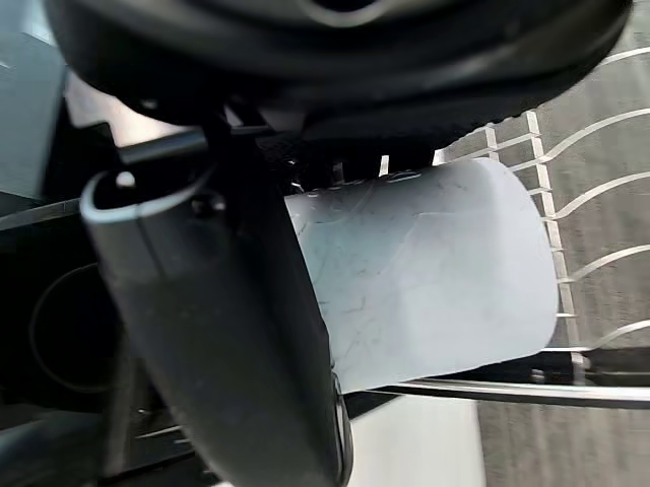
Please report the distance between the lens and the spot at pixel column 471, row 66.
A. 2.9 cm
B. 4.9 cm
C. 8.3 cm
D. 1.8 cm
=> B
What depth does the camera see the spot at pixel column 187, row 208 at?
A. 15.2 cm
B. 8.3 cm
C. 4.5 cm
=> C
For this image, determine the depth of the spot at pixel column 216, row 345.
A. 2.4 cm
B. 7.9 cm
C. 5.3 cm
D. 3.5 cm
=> C
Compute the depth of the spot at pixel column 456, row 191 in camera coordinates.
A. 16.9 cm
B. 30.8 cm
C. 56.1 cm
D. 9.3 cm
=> D
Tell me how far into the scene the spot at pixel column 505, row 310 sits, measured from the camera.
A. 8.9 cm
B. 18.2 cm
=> A
